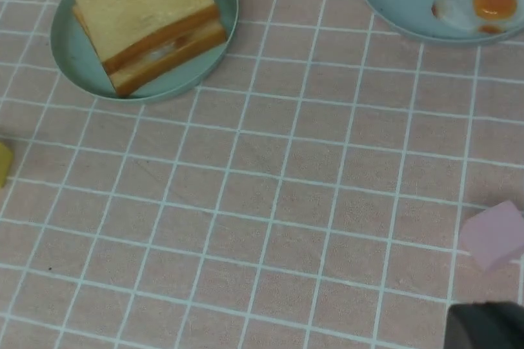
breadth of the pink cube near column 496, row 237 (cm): 4.3
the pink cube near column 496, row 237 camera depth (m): 0.407
